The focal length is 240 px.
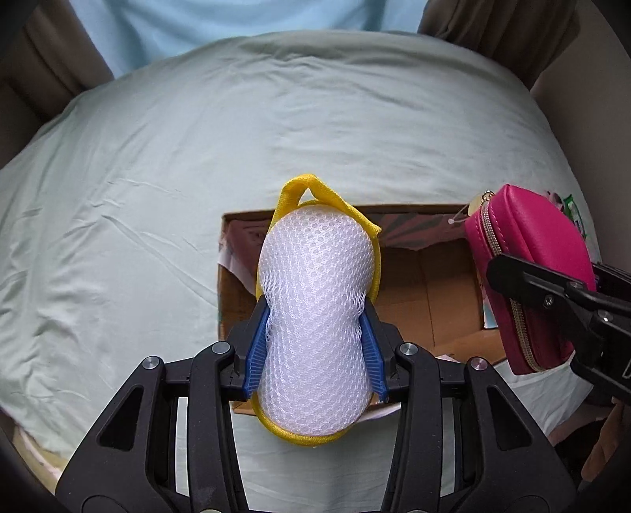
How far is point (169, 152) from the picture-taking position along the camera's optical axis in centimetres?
34.5

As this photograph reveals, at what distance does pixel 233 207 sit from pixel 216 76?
0.353 meters

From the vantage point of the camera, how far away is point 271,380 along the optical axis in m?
0.074

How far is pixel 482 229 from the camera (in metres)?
0.097

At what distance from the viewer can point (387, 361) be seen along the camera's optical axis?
68 millimetres

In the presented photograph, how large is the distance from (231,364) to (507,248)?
12.2 cm

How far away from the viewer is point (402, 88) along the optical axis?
1.335 ft

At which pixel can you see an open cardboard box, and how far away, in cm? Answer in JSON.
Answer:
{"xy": [434, 292], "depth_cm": 28.2}

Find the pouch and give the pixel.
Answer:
[544,231]

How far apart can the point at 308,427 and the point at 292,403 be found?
0.011 meters

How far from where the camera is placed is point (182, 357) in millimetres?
247

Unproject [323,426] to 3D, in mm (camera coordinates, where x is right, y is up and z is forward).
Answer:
(3, -62, 65)

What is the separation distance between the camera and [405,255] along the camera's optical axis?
296mm

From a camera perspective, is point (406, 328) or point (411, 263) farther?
point (411, 263)

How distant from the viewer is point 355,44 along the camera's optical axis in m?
0.417

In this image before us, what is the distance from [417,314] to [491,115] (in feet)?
1.660

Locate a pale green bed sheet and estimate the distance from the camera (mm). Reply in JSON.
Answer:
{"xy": [197, 158], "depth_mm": 341}

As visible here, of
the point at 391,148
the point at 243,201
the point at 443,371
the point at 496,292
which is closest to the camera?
the point at 443,371

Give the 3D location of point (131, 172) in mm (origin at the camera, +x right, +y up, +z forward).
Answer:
(-332, 127, 334)

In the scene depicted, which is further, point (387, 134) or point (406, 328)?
point (387, 134)
